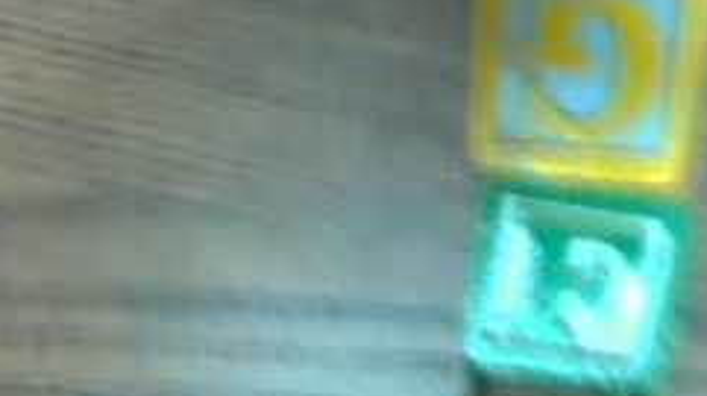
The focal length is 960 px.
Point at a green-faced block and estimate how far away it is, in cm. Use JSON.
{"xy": [579, 253], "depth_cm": 13.2}
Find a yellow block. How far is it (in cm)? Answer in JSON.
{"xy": [594, 22], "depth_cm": 12.1}
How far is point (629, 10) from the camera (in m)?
0.12
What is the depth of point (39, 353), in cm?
18.6
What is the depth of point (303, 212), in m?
0.17
